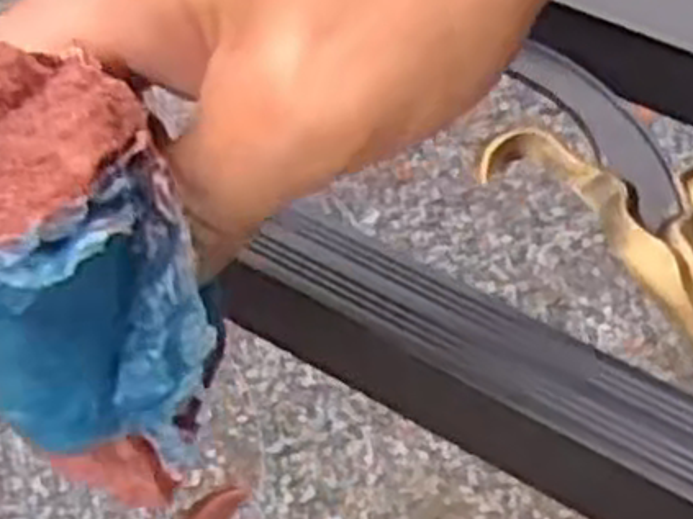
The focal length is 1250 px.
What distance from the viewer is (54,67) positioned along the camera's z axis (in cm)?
19.8

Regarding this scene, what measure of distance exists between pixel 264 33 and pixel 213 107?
0.017 meters

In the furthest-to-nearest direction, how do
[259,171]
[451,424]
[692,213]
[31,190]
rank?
[692,213], [451,424], [259,171], [31,190]

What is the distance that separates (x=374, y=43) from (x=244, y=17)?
0.85 inches

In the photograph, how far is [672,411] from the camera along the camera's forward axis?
28.5cm

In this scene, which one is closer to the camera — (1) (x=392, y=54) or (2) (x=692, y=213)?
(1) (x=392, y=54)

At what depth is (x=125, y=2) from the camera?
20.6 cm

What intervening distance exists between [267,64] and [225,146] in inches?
0.66

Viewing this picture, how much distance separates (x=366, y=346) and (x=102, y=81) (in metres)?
0.116

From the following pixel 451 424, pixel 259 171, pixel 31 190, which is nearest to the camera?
pixel 31 190

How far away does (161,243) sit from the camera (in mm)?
209

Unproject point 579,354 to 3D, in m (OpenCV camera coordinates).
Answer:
(0.053, 0.022, 0.292)

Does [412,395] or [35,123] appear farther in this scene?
[412,395]

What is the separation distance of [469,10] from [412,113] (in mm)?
19

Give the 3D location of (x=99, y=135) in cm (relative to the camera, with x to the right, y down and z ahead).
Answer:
(-3.9, -2.0, 19.3)

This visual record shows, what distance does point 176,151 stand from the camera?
0.735 ft

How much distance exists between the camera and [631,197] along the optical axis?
0.329 meters

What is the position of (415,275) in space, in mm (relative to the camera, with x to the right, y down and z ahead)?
(16, 4, 296)

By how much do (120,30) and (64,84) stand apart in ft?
0.057

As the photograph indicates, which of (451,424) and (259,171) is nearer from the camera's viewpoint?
(259,171)

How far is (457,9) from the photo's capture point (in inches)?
8.13

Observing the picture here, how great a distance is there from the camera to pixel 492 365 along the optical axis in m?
0.290

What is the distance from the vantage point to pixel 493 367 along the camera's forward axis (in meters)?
0.290
